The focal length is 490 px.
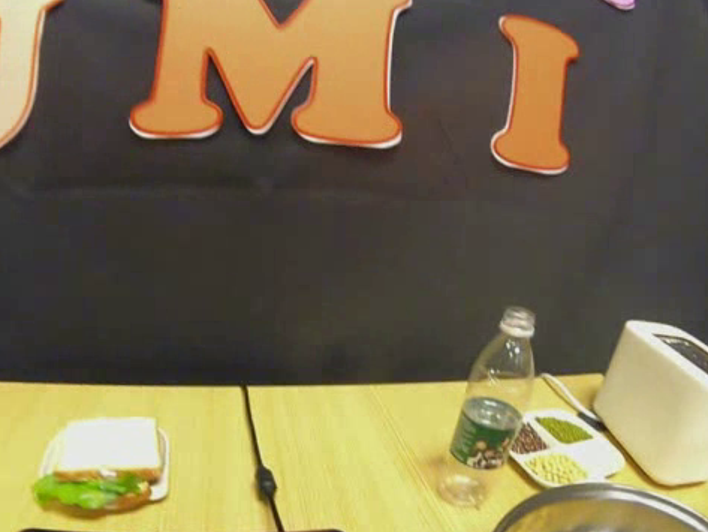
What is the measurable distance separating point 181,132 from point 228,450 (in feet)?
1.410

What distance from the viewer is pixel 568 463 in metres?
0.483

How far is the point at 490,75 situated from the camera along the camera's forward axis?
584mm

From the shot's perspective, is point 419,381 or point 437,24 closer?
point 437,24

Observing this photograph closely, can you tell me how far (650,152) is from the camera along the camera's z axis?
2.081 ft

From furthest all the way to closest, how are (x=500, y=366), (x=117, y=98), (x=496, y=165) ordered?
(x=496, y=165) → (x=117, y=98) → (x=500, y=366)

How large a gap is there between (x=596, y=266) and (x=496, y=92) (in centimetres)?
32.9

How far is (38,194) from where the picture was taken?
1.661 ft

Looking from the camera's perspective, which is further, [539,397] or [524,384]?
[539,397]

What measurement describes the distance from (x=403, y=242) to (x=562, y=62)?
40.0 centimetres

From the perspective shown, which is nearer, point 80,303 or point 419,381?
point 80,303

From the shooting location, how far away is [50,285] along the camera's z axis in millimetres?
546

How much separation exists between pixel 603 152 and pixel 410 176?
12.47 inches

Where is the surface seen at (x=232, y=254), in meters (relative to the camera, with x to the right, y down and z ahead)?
(-0.154, -0.019, 0.594)

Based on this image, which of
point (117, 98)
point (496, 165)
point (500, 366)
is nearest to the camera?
point (500, 366)

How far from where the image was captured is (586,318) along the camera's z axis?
70.7cm

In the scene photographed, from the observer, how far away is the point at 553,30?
58.0 cm

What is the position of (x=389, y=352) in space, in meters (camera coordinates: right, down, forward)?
(0.054, 0.141, 0.677)

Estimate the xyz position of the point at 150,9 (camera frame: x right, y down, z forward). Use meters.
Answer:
(-0.230, -0.380, 0.476)

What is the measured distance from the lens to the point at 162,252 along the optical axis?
1.875ft

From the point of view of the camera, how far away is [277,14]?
51.7 centimetres

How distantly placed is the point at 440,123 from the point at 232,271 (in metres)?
0.351

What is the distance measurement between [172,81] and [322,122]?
7.55 inches
